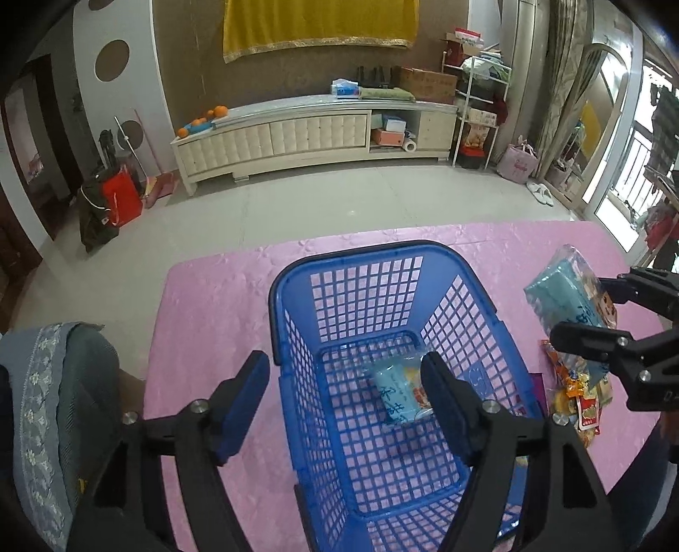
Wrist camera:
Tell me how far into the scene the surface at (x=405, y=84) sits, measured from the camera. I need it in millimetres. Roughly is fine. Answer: approx. 1184 millimetres
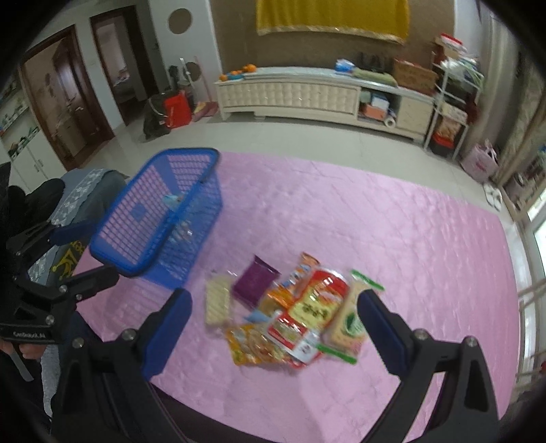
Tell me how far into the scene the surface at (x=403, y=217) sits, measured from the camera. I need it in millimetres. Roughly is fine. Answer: approx. 363 millimetres
